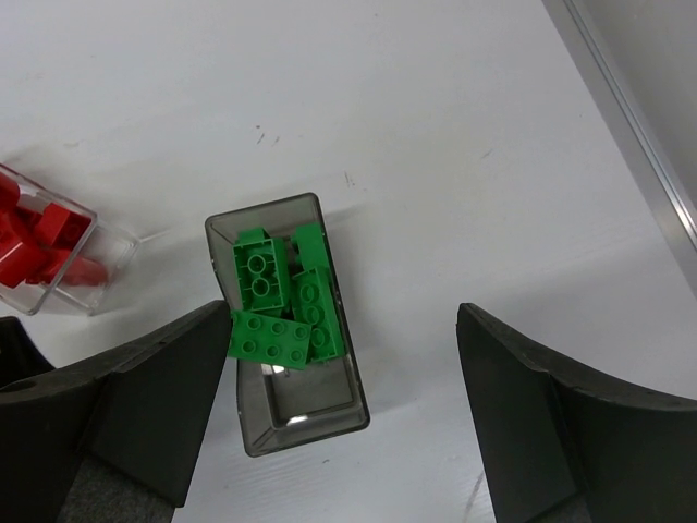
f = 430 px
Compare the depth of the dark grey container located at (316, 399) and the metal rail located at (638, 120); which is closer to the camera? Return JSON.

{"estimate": "dark grey container"}

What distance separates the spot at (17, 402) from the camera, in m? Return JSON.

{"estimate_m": 0.064}

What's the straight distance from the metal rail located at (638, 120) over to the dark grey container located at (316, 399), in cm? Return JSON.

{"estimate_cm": 37.5}

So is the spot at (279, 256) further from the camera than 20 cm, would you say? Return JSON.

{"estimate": true}

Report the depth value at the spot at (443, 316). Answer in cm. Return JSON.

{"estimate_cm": 34.2}

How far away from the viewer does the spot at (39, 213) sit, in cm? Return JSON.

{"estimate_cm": 34.4}

